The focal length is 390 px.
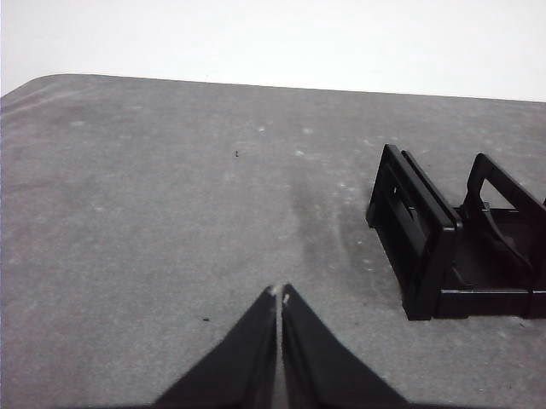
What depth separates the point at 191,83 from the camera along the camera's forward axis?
2.257ft

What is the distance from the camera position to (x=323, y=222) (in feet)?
1.189

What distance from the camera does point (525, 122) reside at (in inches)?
25.11

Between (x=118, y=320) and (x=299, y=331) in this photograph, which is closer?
(x=299, y=331)

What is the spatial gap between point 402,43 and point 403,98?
0.092 meters

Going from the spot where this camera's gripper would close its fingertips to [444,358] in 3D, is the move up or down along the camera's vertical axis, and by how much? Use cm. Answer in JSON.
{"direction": "down", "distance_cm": 6.8}

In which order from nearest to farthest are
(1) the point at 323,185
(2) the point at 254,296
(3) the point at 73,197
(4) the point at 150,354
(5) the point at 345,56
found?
(4) the point at 150,354 → (2) the point at 254,296 → (3) the point at 73,197 → (1) the point at 323,185 → (5) the point at 345,56

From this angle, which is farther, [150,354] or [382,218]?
[382,218]

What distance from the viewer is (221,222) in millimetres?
351

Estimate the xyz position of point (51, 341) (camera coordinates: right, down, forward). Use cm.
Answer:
(-13.9, 8.4, 23.8)

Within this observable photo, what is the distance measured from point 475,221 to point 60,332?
337mm

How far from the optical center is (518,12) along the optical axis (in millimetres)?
653

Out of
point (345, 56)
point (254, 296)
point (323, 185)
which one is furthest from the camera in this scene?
point (345, 56)

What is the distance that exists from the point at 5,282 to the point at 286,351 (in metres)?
0.258

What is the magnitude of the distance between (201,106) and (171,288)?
38.3 centimetres

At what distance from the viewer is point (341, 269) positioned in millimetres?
309

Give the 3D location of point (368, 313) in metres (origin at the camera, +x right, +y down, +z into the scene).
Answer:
(0.063, 0.077, 0.273)

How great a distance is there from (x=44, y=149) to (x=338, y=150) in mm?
349

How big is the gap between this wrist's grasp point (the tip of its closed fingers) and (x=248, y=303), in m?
0.157

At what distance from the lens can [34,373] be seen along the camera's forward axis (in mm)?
219

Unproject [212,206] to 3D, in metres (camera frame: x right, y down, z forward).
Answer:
(-0.064, 0.002, 0.372)

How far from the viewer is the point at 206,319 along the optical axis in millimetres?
260

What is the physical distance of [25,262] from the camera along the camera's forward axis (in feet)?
0.957

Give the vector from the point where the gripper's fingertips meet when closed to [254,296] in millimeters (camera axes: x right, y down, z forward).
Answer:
(-19, 37, 156)

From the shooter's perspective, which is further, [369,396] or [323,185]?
[323,185]

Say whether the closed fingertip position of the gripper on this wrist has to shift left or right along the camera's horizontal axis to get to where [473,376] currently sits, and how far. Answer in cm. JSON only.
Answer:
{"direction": "right", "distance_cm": 11.7}

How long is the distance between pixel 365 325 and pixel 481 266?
0.416 feet
